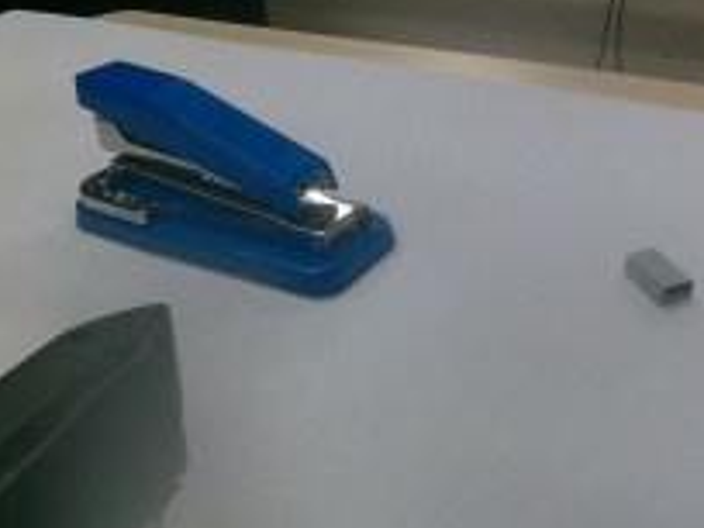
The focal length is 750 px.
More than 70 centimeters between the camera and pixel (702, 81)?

yes

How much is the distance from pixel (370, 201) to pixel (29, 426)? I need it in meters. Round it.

~0.27 meters

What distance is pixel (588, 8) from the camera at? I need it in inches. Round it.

~55 inches

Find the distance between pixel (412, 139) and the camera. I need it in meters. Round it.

~0.38 meters

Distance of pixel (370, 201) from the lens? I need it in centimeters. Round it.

~33 centimeters

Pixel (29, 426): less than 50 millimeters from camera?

no

